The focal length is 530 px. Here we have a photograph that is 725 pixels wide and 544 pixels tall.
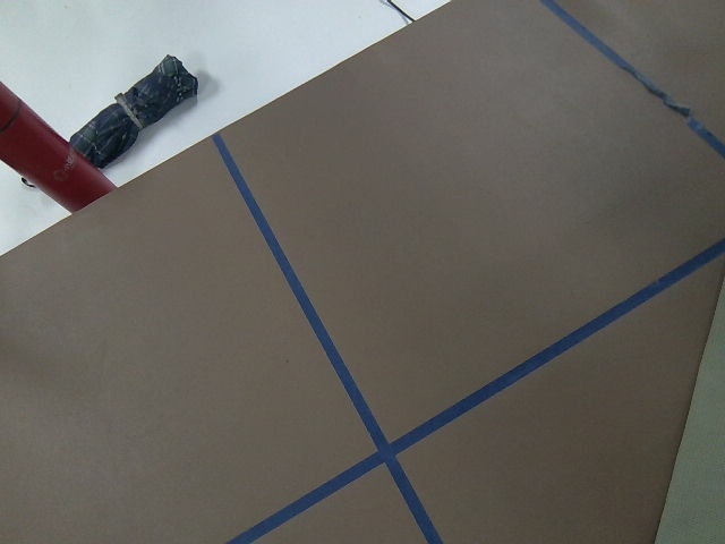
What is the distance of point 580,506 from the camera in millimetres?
391

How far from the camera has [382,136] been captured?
1.838 ft

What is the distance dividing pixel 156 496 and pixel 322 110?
420 millimetres

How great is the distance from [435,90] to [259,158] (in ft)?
0.673

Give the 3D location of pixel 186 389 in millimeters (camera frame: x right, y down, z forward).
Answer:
(-163, 105, 485)

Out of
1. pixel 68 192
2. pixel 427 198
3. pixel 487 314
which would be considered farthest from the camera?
pixel 68 192

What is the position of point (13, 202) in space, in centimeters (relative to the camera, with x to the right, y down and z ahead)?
(-50.9, -10.6, 76.3)

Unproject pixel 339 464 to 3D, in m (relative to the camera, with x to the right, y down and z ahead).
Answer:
(-0.020, 0.156, 0.434)

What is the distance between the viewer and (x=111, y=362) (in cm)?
51.1

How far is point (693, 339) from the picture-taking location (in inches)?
16.62

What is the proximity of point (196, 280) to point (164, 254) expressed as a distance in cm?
5.2

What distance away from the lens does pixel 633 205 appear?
0.477 metres

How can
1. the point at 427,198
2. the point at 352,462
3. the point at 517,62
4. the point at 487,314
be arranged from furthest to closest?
the point at 517,62 > the point at 427,198 > the point at 487,314 > the point at 352,462

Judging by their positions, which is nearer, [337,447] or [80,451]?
[337,447]

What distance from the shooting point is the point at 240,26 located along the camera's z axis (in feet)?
2.702

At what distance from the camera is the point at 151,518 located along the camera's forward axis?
444 millimetres

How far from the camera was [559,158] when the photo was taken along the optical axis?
1.677ft

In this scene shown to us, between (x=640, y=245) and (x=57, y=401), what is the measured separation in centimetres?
55.8

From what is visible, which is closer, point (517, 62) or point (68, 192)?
point (517, 62)

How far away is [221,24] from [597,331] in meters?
0.728

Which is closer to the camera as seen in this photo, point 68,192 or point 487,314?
point 487,314

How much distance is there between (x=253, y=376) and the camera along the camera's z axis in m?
0.478

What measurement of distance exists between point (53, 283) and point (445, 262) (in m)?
0.414
